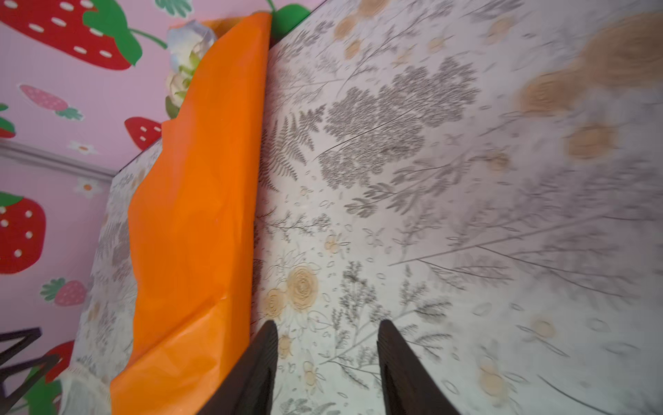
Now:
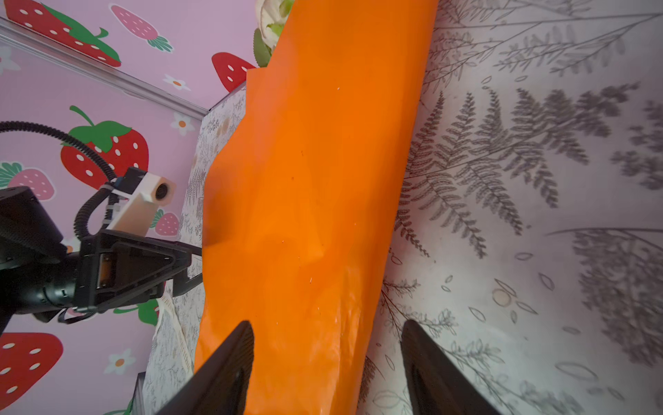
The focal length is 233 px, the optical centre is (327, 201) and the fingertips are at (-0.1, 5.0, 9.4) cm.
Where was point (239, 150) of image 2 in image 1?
[160, 174]
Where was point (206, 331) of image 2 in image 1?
[143, 301]
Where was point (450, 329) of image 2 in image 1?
[289, 217]
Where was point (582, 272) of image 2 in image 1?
[322, 169]
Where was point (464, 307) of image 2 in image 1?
[293, 204]
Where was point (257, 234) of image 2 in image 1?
[178, 220]
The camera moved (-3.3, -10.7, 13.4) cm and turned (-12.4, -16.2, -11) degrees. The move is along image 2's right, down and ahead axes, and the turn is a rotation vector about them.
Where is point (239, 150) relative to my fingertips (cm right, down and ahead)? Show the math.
Match in image 1: (160, 174)
Lens distortion: small
Corrected for the turn = (160, 174) rotated by (12.4, 16.2, 11) degrees = (250, 105)
Parallax in y = 105 - 150 = -45 px
Pixels from centre = 105 - 201 = -96 px
Depth = (focal length · move down - pixels from centre · move ahead) / parallax = (233 · (-10.7) - (-96) · 13.4) / (-45) = (-2493.1 - (-1286.4)) / (-45) = -1206.7 / (-45) = 26.8 cm
Right of the camera ≈ -10.1 cm
Down from the camera ≈ -5.5 cm
From the fingertips = (right, down, depth) - fingertips = (-10.1, -5.5, 26.8) - (-0.1, 5.0, 9.4) = (-10.0, -10.5, 17.4) cm
Is that point where the fingertips would close? no
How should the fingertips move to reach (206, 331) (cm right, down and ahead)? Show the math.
Match in image 1: (143, 301)
Lens distortion: small
Corrected for the turn = (143, 301) rotated by (12.4, 16.2, 11) degrees = (230, 212)
Parallax in y = 212 - 331 = -119 px
Pixels from centre = 212 - 201 = 11 px
Depth = (focal length · move down - pixels from centre · move ahead) / parallax = (233 · (-10.7) - 11 · 13.4) / (-119) = (-2493.1 - 147.4) / (-119) = -2640.5 / (-119) = 22.2 cm
Right of the camera ≈ -11.6 cm
Down from the camera ≈ 11.6 cm
From the fingertips = (right, down, depth) - fingertips = (-11.6, 11.6, 22.2) - (-0.1, 5.0, 9.4) = (-11.5, 6.6, 12.8) cm
Is that point where the fingertips would close? no
